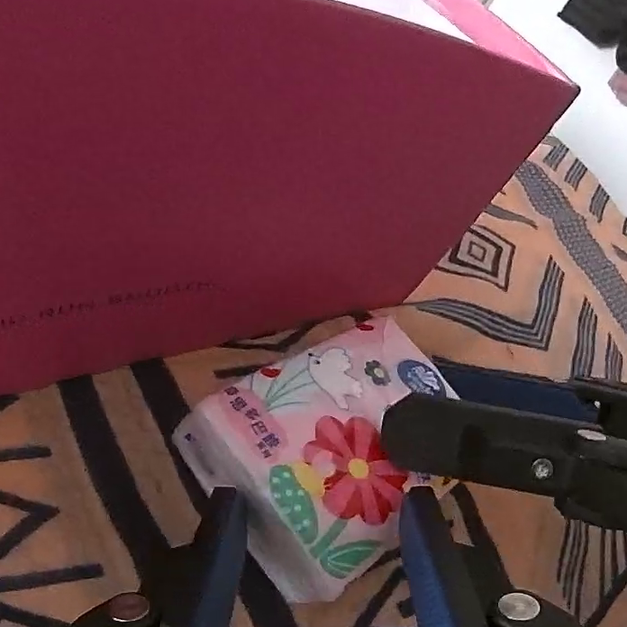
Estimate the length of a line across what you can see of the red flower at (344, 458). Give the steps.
Actual size ≈ 2.7 cm
Endpoints: (318, 421), (386, 519)
Size in pixels = √((386 - 318)² + (519 - 421)²) = 119 px
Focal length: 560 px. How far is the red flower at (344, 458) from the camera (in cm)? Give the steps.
Depth = focal length · actual size / size in pixels = 560 · 2.7 / 119 = 12.7 cm
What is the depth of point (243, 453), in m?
0.115
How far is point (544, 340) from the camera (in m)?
0.233
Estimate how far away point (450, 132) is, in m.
0.123
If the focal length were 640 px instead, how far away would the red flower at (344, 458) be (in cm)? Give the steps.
Depth = focal length · actual size / size in pixels = 640 · 2.7 / 119 = 14.5 cm
